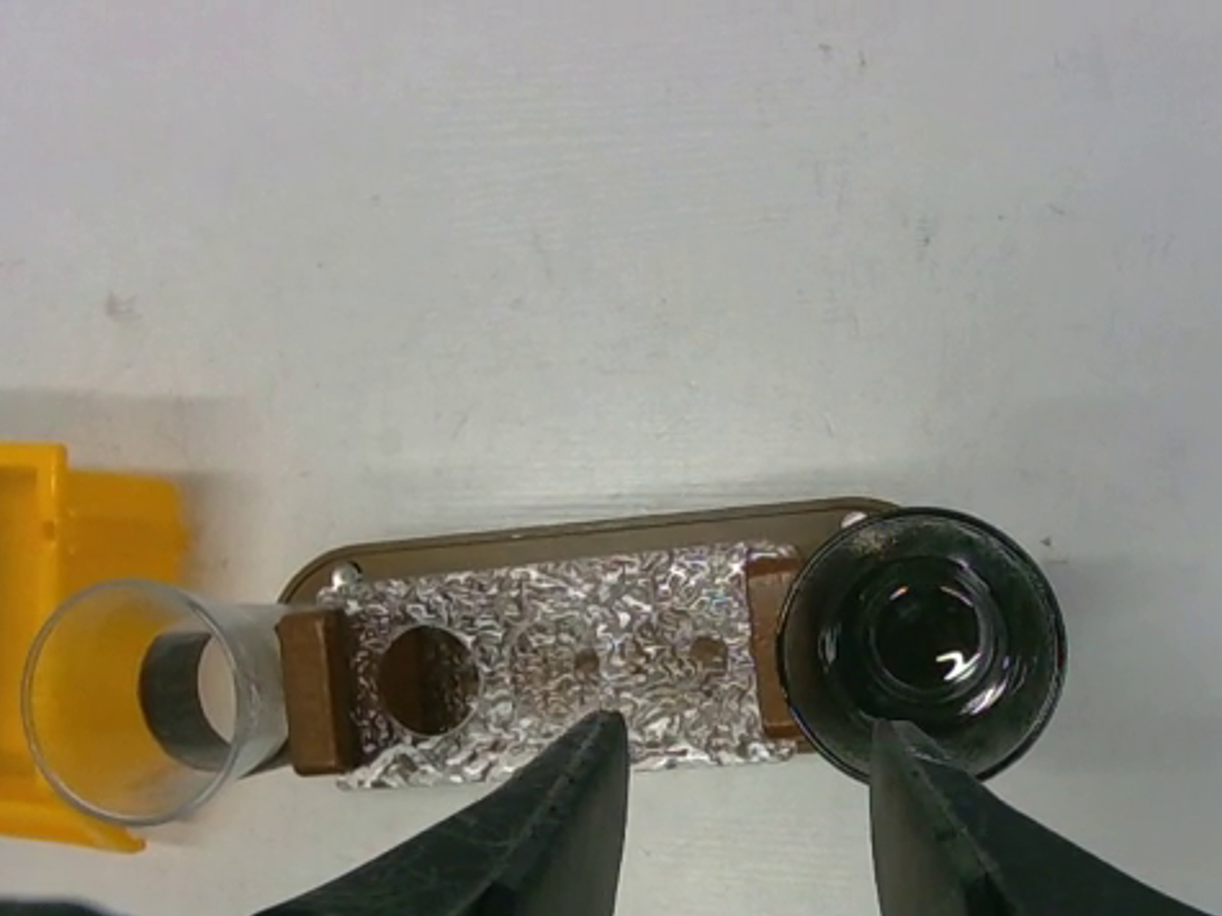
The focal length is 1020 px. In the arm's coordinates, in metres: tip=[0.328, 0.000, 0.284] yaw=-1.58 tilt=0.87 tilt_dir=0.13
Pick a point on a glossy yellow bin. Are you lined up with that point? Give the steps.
Glossy yellow bin: at (119, 531)
Spot straight below the gripper: (844, 666)
Error right in the picture ≈ -0.317 m
Error up in the picture ≈ 0.049 m
Picture right, in the arm's axes = (cos(yaw), sin(yaw)) = (cos(-1.58), sin(-1.58)) = (-0.009, -1.000)
Picture up, in the arm's axes = (-sin(yaw), cos(yaw)) = (1.000, -0.009)
Move = error right × picture right + error up × picture up = -0.317 × (-0.009, -1.000) + 0.049 × (1.000, -0.009) = (0.052, 0.317) m
Target = tip + move = (0.328, 0.000) + (0.052, 0.317) = (0.380, 0.317) m
Distance to move = √(0.052² + 0.317²) = 0.321 m
Lined up (within 0.02 m)? 0.321 ≥ 0.02, so no
